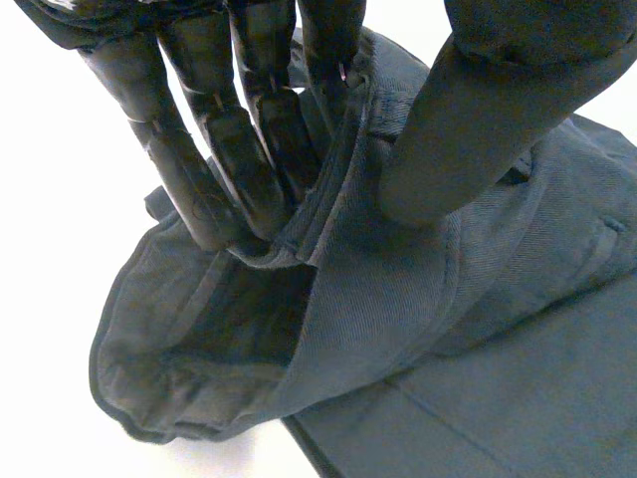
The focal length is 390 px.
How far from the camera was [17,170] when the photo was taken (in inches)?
13.87

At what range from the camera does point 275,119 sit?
0.132 m

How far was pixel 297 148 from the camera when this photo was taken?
0.134m
